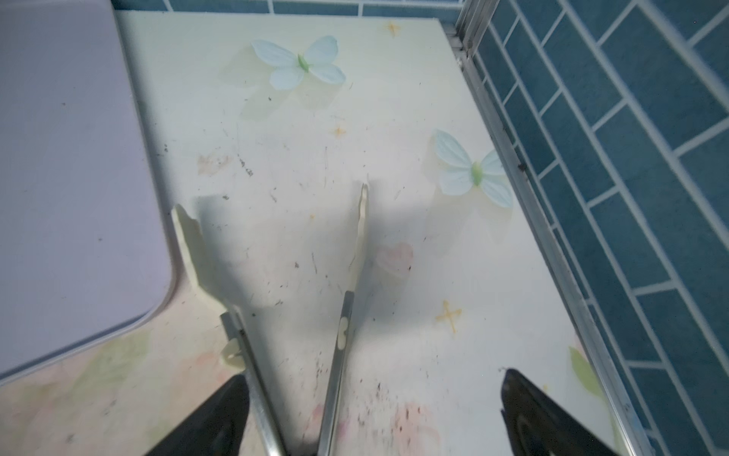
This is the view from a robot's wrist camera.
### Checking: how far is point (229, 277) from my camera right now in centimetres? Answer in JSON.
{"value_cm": 21.2}

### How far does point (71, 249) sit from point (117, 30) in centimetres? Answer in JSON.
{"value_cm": 24.1}

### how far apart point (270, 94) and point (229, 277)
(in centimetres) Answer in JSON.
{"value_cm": 19.7}

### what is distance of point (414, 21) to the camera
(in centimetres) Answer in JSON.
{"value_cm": 37.9}

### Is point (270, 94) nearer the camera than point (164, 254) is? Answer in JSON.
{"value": false}

